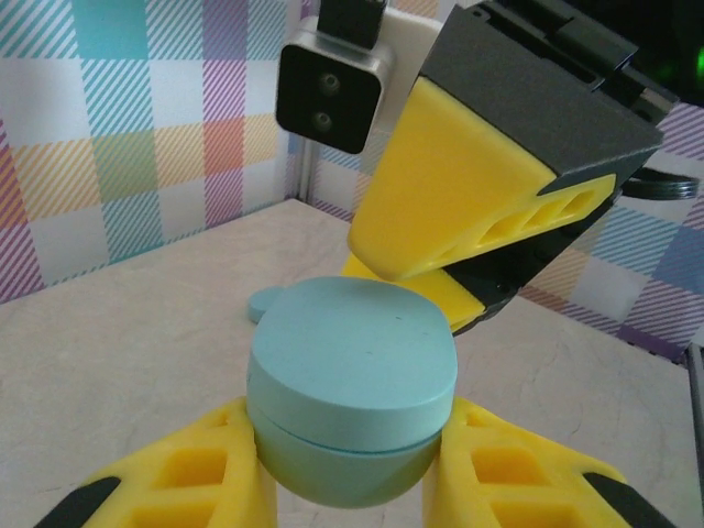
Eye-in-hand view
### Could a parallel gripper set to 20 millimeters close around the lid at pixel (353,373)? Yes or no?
no

